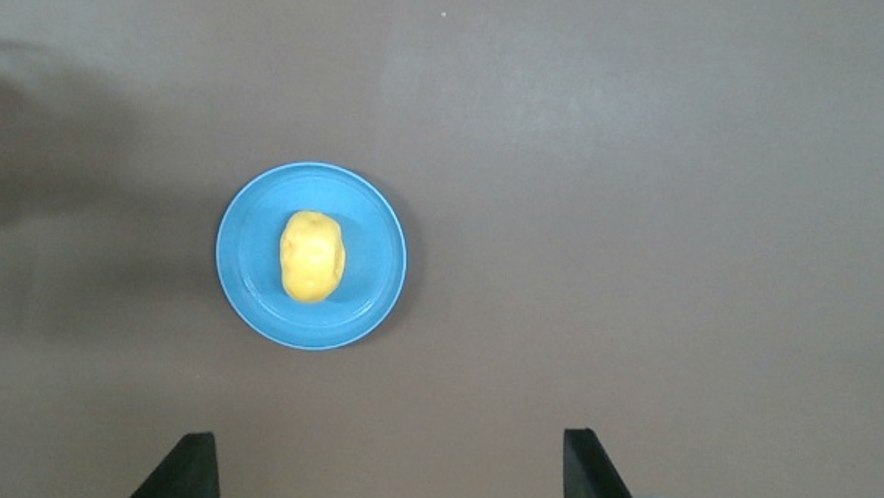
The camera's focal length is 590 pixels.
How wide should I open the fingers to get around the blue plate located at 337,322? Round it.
Around 20 centimeters.
